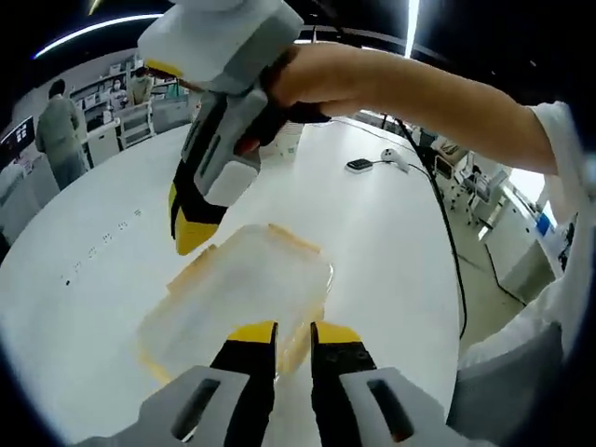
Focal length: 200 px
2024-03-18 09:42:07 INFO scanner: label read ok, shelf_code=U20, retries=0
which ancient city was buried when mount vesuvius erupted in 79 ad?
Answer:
pompeii was buried by that eruption.
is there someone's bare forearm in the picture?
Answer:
yes, there is
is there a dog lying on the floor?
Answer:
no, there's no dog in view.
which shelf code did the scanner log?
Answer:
the scanner logged shelf code U20.
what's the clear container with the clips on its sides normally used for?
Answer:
storing food or small items
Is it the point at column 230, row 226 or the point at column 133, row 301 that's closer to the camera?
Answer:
Pretty sure it's the point at column 133, row 301.
